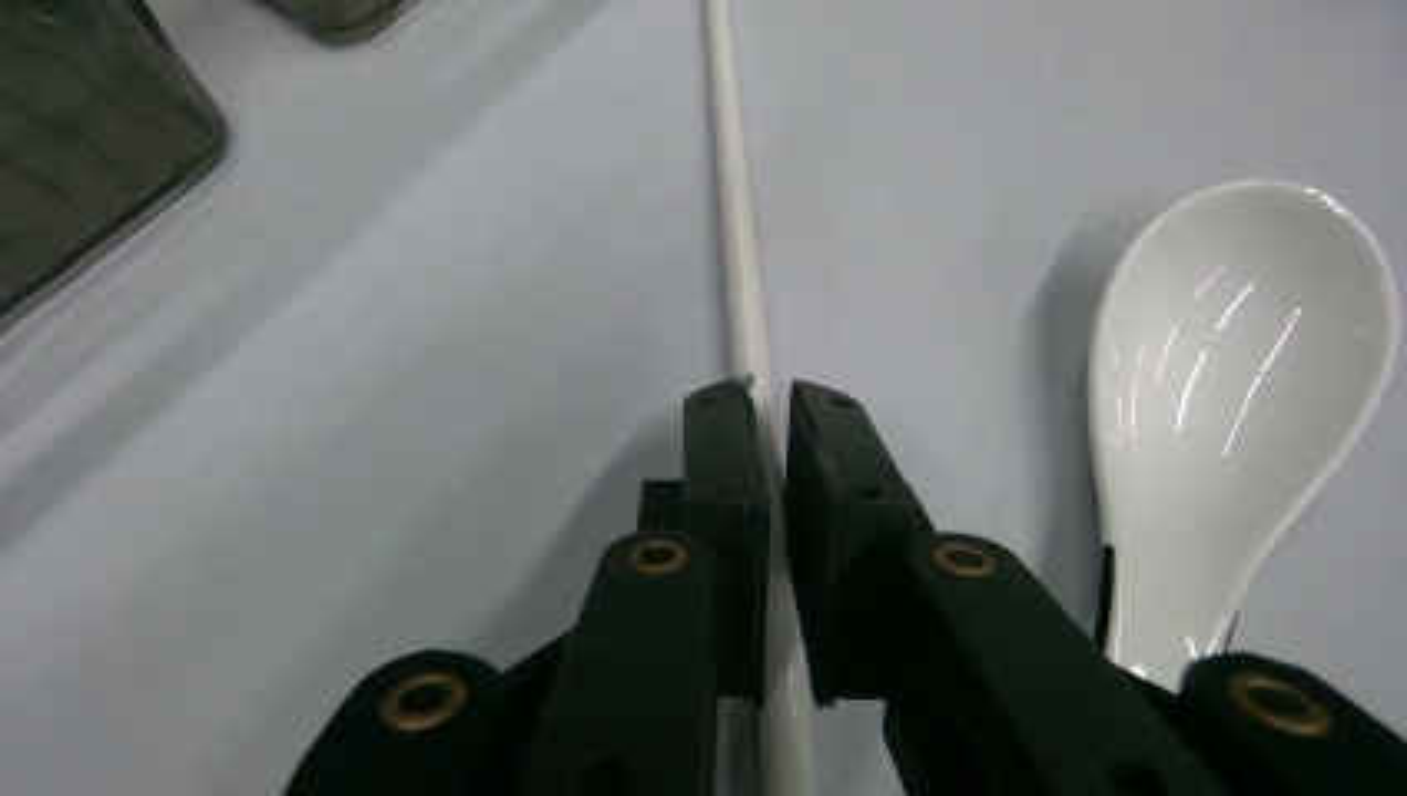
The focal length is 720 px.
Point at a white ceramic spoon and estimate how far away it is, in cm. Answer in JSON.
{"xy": [1242, 349], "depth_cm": 10.0}
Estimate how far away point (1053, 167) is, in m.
0.14
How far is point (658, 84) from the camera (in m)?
0.15
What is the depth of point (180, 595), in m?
0.10
